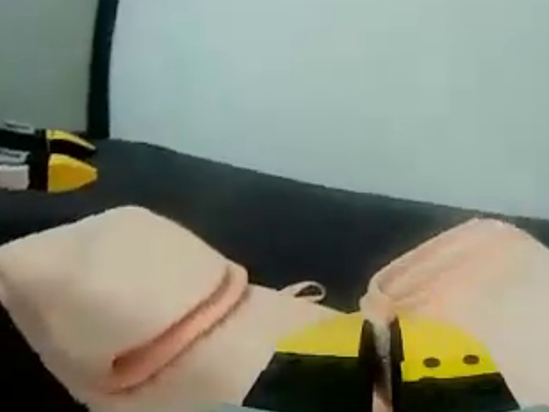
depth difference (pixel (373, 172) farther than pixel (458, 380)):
52.8 cm.
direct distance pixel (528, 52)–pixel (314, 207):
38.6 cm.
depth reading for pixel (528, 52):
41.5 cm.
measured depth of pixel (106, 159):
70.5 cm.
